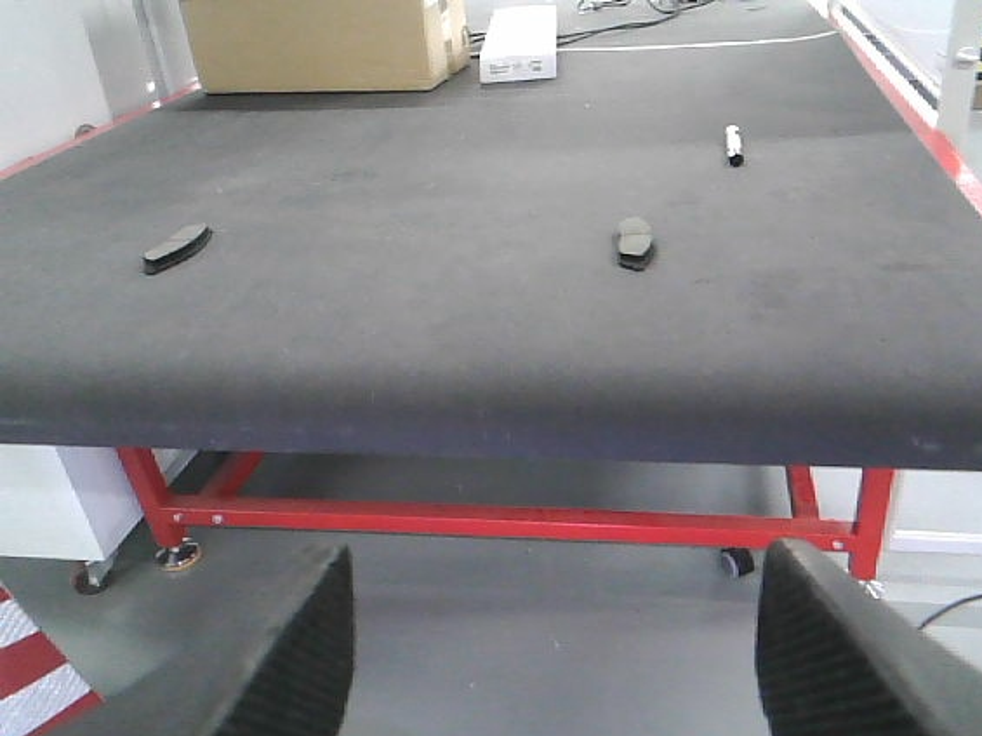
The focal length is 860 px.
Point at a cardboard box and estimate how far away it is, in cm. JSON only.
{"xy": [322, 39], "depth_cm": 154.9}
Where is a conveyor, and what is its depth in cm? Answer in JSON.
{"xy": [524, 333], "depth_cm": 72.0}
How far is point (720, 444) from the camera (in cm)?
64.1
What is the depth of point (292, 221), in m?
1.00
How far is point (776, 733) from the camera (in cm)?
11.0
